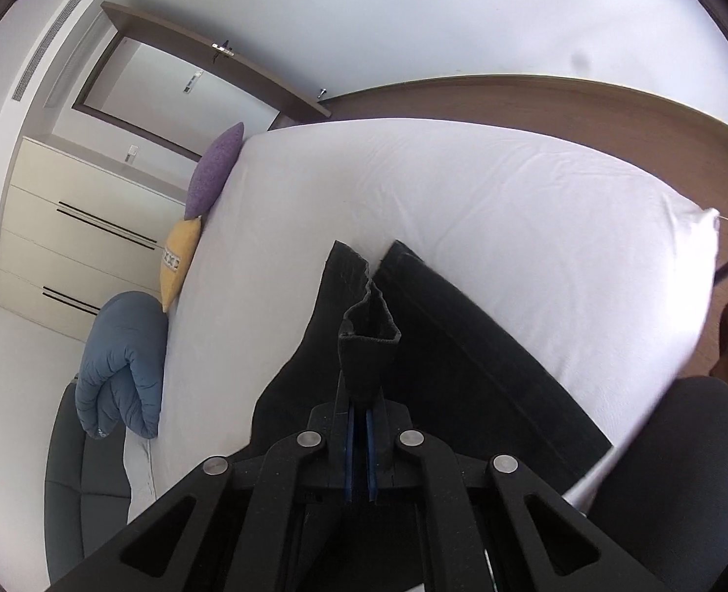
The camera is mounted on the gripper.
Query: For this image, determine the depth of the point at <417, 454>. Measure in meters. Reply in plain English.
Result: The depth of the point at <417, 454> is 0.072 meters.
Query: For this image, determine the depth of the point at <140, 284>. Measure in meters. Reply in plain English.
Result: The depth of the point at <140, 284> is 2.497 meters.
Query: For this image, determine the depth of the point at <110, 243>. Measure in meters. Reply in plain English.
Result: The depth of the point at <110, 243> is 2.153 meters.
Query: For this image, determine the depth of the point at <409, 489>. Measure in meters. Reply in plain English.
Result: The depth of the point at <409, 489> is 0.066 meters.
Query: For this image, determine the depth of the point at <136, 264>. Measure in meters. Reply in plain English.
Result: The depth of the point at <136, 264> is 2.408 meters.
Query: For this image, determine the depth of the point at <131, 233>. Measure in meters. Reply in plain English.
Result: The depth of the point at <131, 233> is 2.266 meters.
